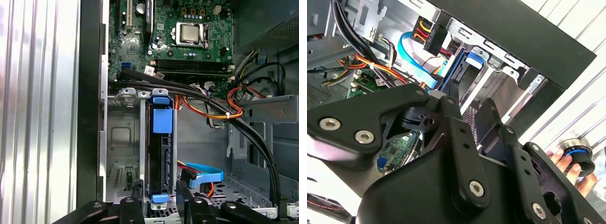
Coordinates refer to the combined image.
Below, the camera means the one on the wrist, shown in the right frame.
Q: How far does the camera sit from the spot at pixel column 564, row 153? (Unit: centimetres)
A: I'd estimate 38.1 centimetres.
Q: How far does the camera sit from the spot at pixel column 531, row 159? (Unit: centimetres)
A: I'd estimate 11.4 centimetres.
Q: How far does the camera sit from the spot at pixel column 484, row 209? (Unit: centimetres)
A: I'd estimate 6.1 centimetres.
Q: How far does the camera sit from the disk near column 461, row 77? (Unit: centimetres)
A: I'd estimate 19.2 centimetres.
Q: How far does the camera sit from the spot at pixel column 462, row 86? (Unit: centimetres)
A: I'd estimate 19.6 centimetres.
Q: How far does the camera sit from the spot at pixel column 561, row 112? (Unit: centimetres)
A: I'd estimate 36.5 centimetres.
